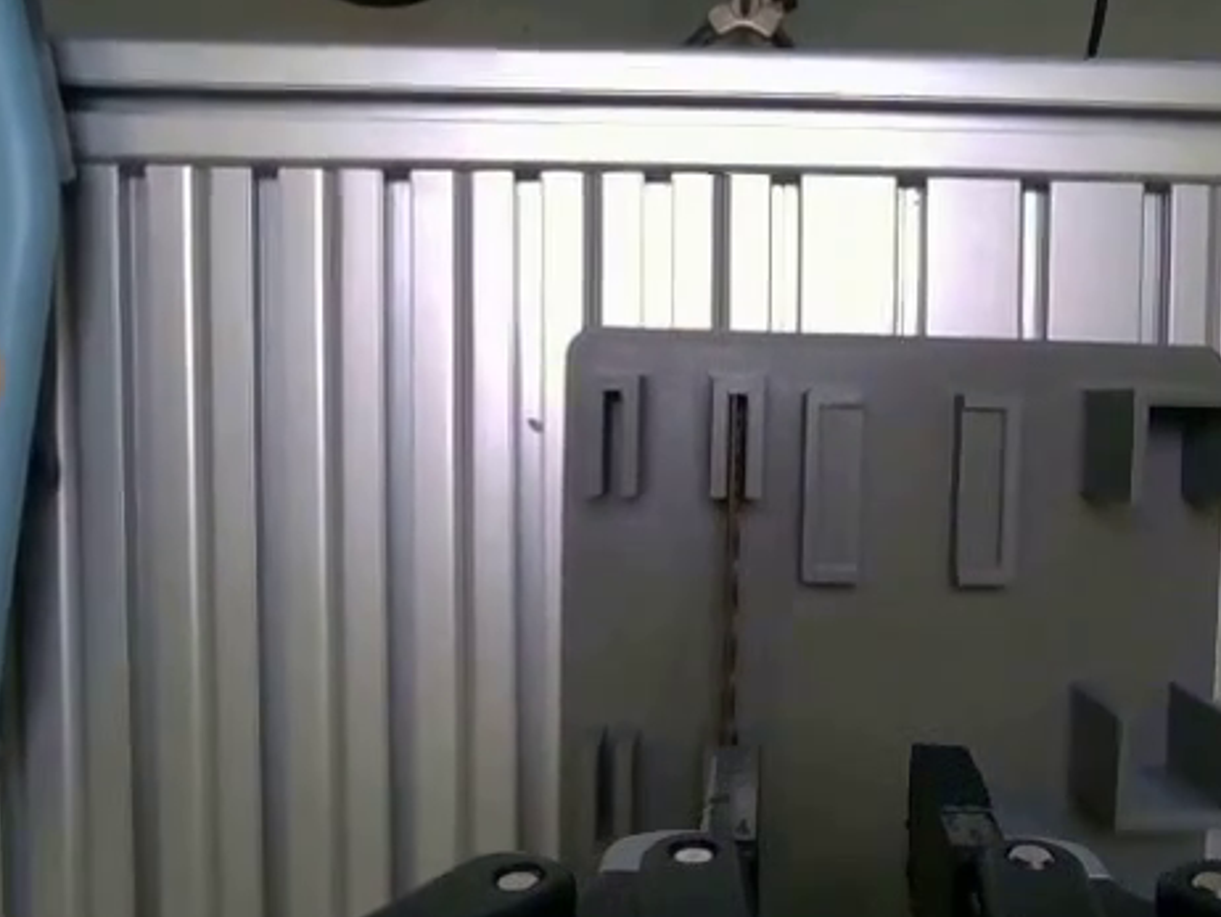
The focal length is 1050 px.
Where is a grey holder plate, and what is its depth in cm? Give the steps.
Pixel: (981, 556)
Edge pixels: (565, 667), (1212, 687)
Apparent span = √((1212 - 565)² + (687 - 667)²) = 647 px
Real span ≈ 20.4 cm
Distance from the camera = focal length · real span / apparent span = 1050 · 20.4 / 647 = 33.1 cm
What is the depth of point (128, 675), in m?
0.319
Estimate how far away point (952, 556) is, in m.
0.322
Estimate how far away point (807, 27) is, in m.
1.105
